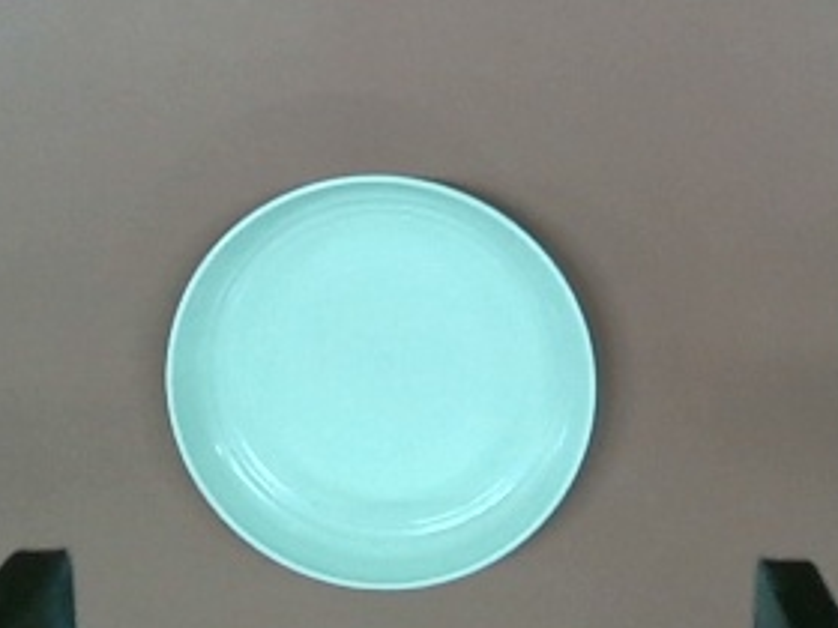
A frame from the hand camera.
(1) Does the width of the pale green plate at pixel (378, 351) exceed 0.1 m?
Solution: yes
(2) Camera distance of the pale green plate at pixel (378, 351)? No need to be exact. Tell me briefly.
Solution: Around 0.55 m.
